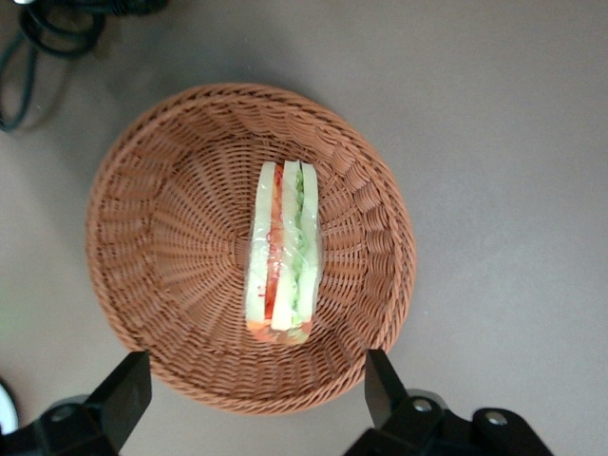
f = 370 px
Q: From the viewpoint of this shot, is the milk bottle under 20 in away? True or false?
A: I don't see a milk bottle.
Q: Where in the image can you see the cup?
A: This photo doesn't show any cup.
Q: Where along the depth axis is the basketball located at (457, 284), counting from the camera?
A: I don't see any basketball in this image.
Q: At which pixel can you see the basket, and how far away, in inches?
A: (172, 210), 14.2 in
